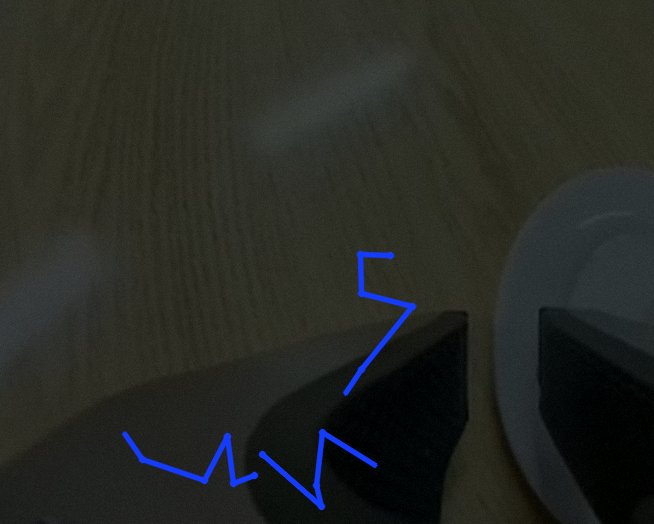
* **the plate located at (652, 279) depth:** 11.1 centimetres
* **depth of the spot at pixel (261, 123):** 14.5 centimetres
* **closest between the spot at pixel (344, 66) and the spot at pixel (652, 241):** the spot at pixel (652, 241)
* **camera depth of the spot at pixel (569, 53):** 15.7 centimetres
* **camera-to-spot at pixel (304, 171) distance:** 13.9 centimetres
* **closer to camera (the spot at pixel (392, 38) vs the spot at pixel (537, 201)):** the spot at pixel (537, 201)
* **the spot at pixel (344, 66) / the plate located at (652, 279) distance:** 15.5 centimetres
